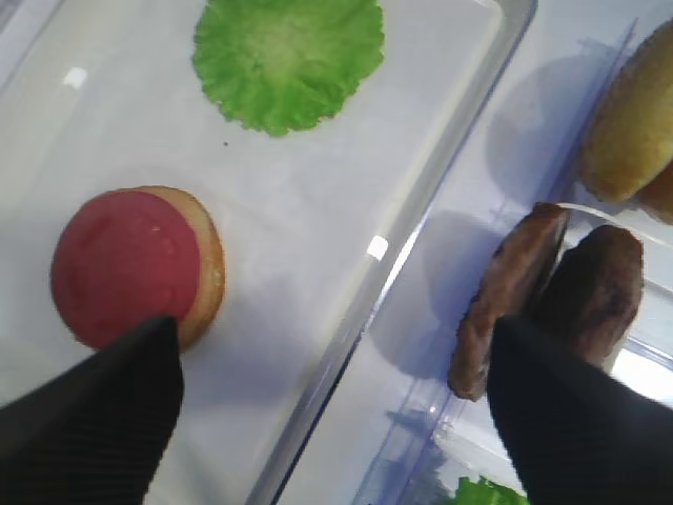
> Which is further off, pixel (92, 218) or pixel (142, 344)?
pixel (92, 218)
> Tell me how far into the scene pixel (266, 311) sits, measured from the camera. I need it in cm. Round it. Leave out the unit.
29
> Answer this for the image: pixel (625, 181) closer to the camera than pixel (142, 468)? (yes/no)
no
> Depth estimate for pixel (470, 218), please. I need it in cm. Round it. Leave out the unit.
29
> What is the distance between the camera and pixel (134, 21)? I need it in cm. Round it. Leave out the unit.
33
